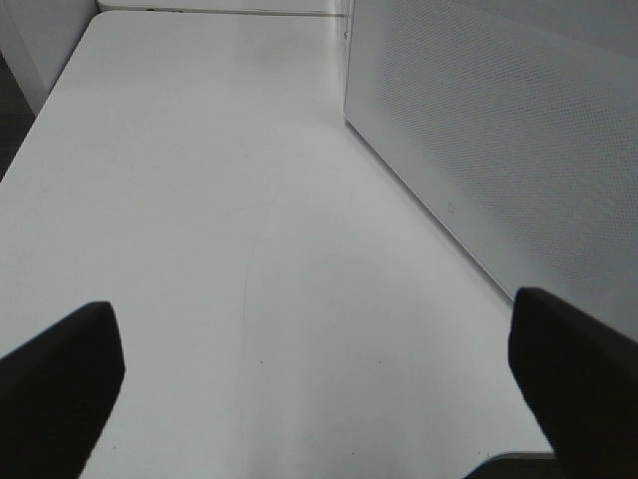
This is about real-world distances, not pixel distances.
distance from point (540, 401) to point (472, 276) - 32 centimetres
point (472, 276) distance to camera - 42 centimetres
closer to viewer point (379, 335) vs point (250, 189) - point (379, 335)
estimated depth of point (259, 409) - 35 centimetres
